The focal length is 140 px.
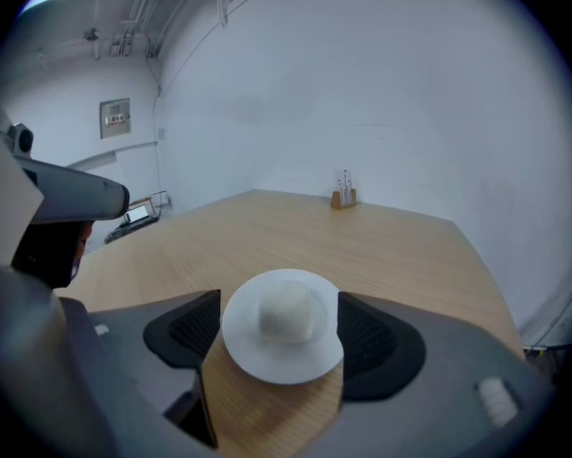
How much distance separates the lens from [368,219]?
0.379m

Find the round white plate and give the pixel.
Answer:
(282, 370)

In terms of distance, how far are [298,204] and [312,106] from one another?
40.0cm

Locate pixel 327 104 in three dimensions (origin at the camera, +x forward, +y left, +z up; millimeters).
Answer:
(420, -159, 461)

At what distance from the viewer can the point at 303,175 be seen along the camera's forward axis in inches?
23.70

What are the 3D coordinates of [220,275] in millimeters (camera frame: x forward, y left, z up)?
(220, 109, -79)

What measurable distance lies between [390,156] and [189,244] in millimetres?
655

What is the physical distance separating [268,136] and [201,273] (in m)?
0.658

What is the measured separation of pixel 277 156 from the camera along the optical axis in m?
0.634

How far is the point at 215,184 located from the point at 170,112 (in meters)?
1.236

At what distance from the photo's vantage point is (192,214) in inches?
19.41

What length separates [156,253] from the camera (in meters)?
0.271

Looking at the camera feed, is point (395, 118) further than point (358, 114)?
No

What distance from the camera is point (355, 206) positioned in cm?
46.9

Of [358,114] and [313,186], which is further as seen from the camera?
[313,186]

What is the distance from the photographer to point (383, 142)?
0.383 meters

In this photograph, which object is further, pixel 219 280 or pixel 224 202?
pixel 224 202

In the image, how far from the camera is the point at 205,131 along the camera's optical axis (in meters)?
0.840
